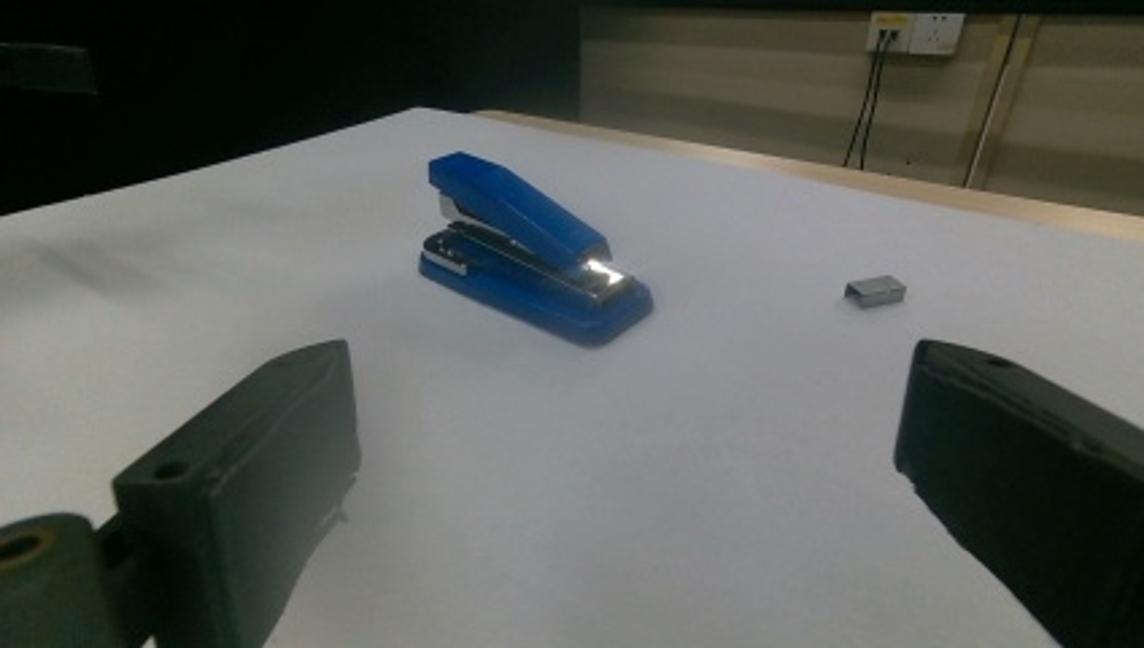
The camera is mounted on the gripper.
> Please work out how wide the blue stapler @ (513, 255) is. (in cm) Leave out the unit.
5.7
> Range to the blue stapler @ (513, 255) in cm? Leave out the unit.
29.3
